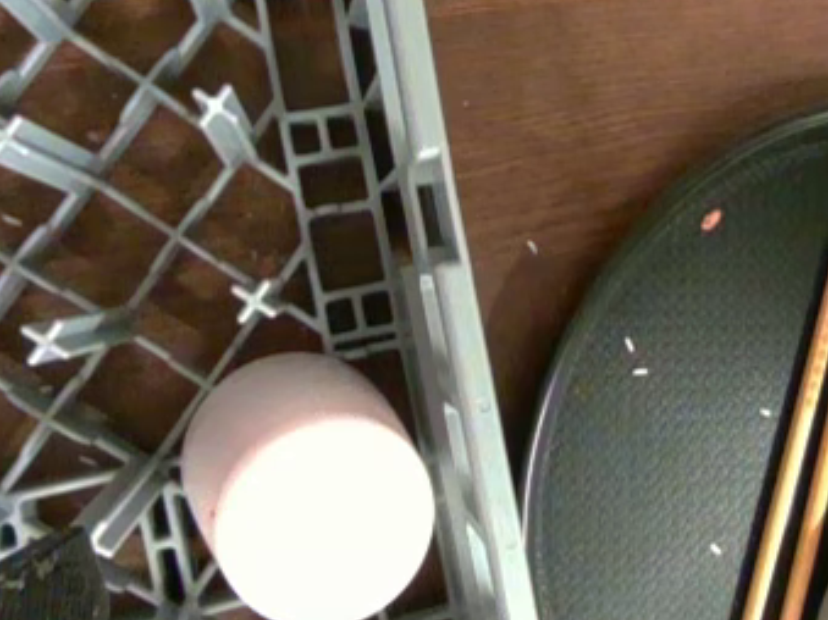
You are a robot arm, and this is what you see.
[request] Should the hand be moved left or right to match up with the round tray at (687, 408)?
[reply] Horizontally, the round tray is offset from the gripper to the right.
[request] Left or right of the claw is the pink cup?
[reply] Horizontally, the pink cup is offset from the gripper to the left.
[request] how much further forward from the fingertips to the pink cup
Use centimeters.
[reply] In the gripper's forward direction, the gap from the tips to the pink cup measures 9.1 centimeters.
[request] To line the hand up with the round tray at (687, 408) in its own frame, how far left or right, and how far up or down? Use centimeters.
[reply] To center the round tray at (687, 408) on the tool axis, the gripper moves 8.3 centimeters to the right and 12.1 centimeters down.
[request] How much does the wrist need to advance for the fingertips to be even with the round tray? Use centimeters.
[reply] The fingertips would draw even with the round tray after a forward move of 20.8 centimeters.
